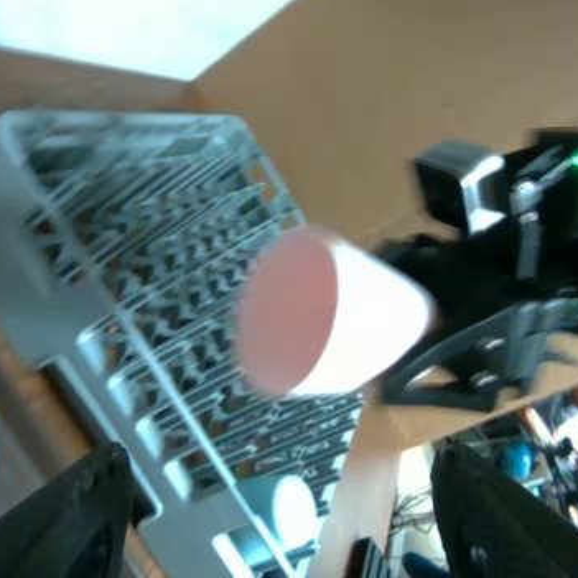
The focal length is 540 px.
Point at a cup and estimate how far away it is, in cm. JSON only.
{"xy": [333, 313], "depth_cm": 21.8}
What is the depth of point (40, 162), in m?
0.470
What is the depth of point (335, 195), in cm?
98.2
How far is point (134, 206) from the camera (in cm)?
61.7
